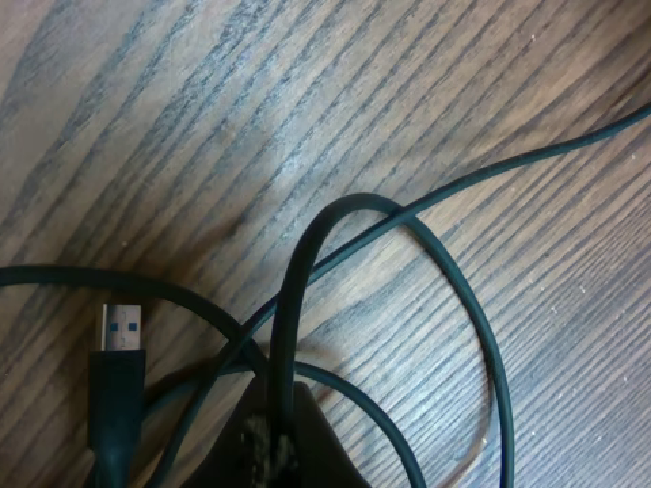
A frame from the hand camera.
How much is the distance from pixel (35,430) to pixel (494,198)? Answer in mm.

approx. 160 mm

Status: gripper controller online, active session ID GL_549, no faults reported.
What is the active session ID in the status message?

GL_549

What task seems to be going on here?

Handling or picking up a cable

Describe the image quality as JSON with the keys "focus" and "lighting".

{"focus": "slightly soft", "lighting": "uneven, with a bright sheen on the surface and darker corners"}

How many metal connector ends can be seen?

One

How far are pixel (213,384) and the black USB plug at pixel (120,332) from each other? Answer in mm.

approx. 32 mm

